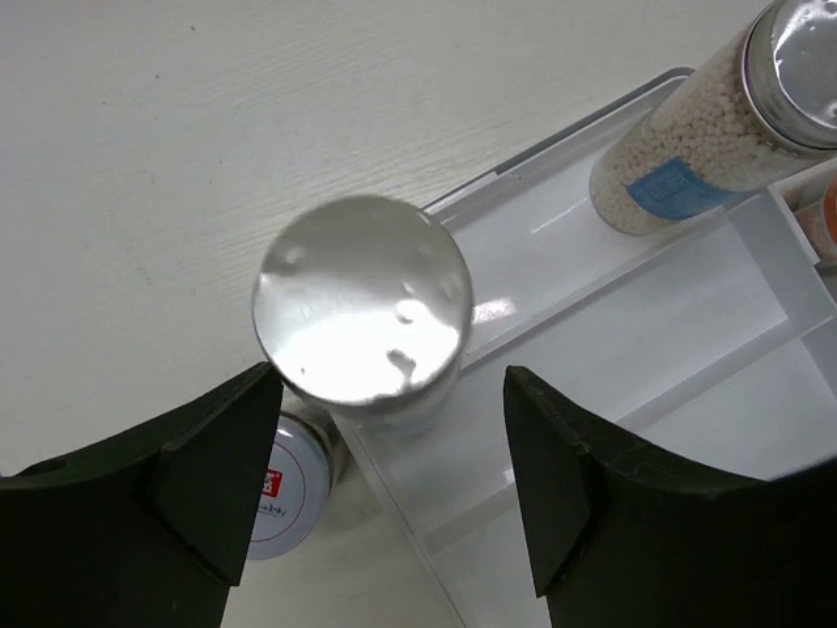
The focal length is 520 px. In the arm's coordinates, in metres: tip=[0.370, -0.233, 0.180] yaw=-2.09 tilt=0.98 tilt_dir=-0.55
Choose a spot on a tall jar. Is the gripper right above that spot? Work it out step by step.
Tall jar: at (751, 118)
Going straight down, the gripper lands at: (390, 376)
Offset right in the image ≈ 0.128 m
Offset up in the image ≈ 0.090 m
Image right, in the arm's axes = (cos(yaw), sin(yaw)) = (cos(-2.09), sin(-2.09)) = (-0.496, -0.868)
Image up, in the arm's axes = (-sin(yaw), cos(yaw)) = (0.868, -0.496)
Move = offset right × image right + offset up × image up = 0.128 × (-0.496, -0.868) + 0.090 × (0.868, -0.496) = (0.015, -0.156) m
Target = tip + move = (0.370, -0.233) + (0.015, -0.156) = (0.385, -0.389) m
Length of the move = √(0.015² + (-0.156)²) = 0.157 m
Lined up (within 0.02 m)? 0.157 ≥ 0.02, so no
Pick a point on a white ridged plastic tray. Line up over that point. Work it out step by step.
White ridged plastic tray: at (689, 332)
Going straight down, the gripper lands at: (390, 376)
Offset right in the image ≈ 0.185 m
Offset up in the image ≈ 0.024 m
Image right, in the arm's axes = (cos(yaw), sin(yaw)) = (cos(-2.09), sin(-2.09)) = (-0.496, -0.868)
Image up, in the arm's axes = (-sin(yaw), cos(yaw)) = (0.868, -0.496)
Move = offset right × image right + offset up × image up = 0.185 × (-0.496, -0.868) + 0.024 × (0.868, -0.496) = (-0.071, -0.172) m
Target = tip + move = (0.370, -0.233) + (-0.071, -0.172) = (0.299, -0.405) m
Length of the move = √((-0.071)² + (-0.172)²) = 0.186 m
Lined up before moving (within 0.02 m)? 0.186 ≥ 0.02, so no
